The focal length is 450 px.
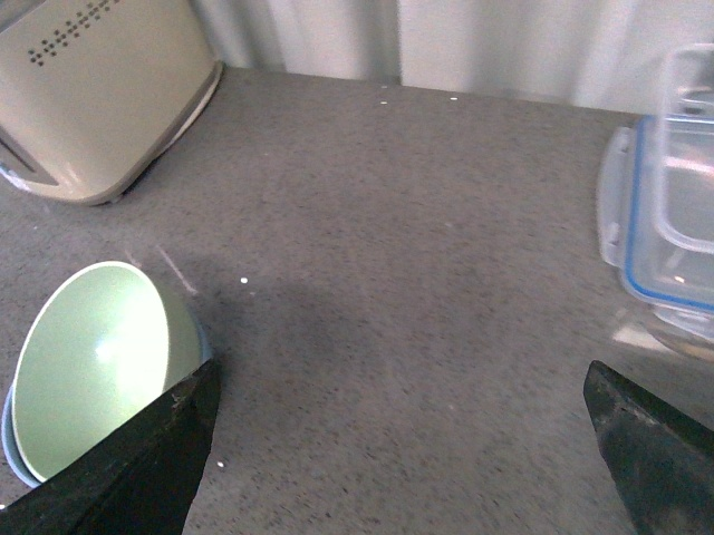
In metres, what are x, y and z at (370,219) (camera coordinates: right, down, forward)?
(0.012, -0.048, 0.397)

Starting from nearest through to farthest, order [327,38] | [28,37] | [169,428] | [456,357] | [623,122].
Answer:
[169,428] → [456,357] → [28,37] → [623,122] → [327,38]

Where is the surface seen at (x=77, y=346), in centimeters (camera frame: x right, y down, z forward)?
(-19.6, 5.1, 30.9)

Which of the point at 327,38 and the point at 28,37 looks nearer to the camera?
the point at 28,37

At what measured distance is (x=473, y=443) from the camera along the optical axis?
28.2cm

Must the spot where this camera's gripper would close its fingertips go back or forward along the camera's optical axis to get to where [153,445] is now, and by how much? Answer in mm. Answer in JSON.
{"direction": "back", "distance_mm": 28}

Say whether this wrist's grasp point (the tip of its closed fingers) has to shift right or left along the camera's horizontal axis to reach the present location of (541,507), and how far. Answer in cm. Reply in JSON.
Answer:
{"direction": "right", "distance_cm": 10.0}

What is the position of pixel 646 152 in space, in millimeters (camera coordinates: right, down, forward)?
(225, -94, 343)

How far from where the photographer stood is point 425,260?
1.194 ft

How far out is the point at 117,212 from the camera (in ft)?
1.50

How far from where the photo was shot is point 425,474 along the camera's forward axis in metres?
0.28

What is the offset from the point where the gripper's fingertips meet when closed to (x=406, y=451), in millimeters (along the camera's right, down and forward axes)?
(24, 93, 185)

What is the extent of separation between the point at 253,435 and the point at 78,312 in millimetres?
148

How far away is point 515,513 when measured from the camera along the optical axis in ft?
0.84

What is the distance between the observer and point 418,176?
16.36 inches

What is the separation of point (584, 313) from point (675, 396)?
73 mm

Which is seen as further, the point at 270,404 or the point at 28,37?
the point at 28,37

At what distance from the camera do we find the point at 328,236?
394 mm

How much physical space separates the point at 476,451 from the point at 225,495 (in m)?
0.17

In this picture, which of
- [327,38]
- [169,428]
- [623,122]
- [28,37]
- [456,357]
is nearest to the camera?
[169,428]

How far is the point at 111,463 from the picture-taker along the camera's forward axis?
6.8 centimetres

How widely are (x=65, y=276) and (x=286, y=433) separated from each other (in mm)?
279

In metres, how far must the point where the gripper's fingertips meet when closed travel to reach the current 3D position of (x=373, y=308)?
0.25

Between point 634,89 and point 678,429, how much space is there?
0.42 meters

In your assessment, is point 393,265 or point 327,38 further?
point 327,38

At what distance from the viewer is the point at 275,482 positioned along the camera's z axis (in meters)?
0.29

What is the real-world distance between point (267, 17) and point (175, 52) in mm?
111
